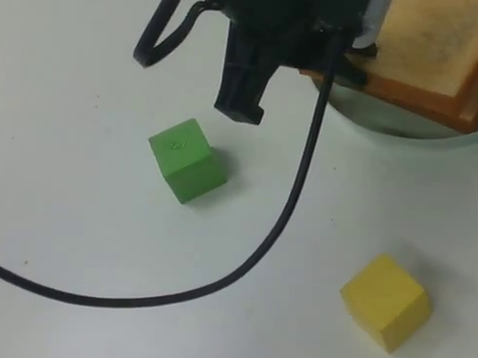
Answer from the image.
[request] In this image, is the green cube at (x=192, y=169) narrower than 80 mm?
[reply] yes
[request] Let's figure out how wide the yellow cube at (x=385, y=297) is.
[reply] 46 mm
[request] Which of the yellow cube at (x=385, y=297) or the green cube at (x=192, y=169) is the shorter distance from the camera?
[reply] the yellow cube
